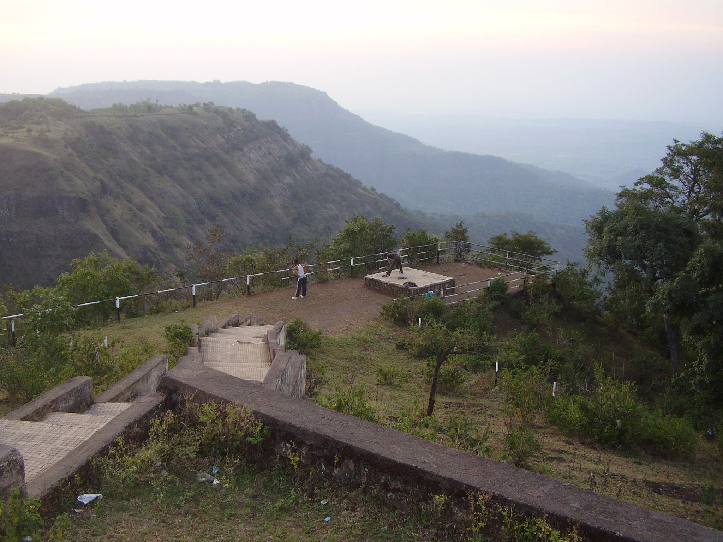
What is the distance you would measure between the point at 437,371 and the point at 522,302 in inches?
445

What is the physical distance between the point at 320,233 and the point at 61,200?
121 ft

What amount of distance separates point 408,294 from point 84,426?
37.1ft

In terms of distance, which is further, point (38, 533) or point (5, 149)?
point (5, 149)

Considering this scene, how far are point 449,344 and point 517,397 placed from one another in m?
2.50

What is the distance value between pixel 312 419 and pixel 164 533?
1385 millimetres

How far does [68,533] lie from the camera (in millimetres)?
3393

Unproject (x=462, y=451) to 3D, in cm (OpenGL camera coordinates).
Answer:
(81, -144, -432)

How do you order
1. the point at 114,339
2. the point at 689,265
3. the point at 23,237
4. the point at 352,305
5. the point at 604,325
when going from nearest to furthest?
the point at 114,339, the point at 689,265, the point at 352,305, the point at 604,325, the point at 23,237

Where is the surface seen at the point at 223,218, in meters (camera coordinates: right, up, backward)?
(-17.99, 6.78, -70.38)

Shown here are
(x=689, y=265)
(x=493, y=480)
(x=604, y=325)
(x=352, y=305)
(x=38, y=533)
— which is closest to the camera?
(x=38, y=533)

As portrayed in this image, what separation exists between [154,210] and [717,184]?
56554 millimetres

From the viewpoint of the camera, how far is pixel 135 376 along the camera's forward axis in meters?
6.08

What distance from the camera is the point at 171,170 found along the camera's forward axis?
236ft

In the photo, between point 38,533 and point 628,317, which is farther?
point 628,317

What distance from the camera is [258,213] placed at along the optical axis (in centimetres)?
7719

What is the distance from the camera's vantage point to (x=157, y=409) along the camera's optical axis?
4.84 meters

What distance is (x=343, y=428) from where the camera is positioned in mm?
4348

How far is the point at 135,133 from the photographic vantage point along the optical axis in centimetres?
7175

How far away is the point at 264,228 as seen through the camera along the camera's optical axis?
2904 inches

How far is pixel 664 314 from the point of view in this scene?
13180mm

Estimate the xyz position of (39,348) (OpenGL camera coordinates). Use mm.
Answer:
(-4363, -1045, -7324)

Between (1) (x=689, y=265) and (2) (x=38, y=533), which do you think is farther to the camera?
(1) (x=689, y=265)
